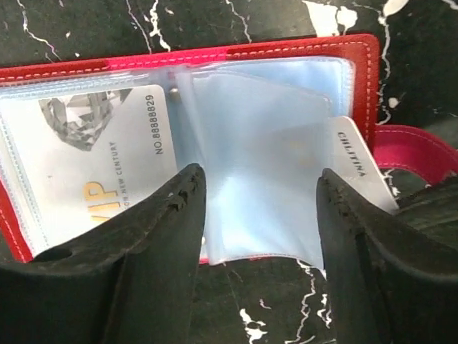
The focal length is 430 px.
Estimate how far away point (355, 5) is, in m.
0.16
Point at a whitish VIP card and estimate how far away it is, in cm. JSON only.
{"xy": [89, 142], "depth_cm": 15.8}
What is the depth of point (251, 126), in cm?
17.1
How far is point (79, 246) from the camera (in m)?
0.08
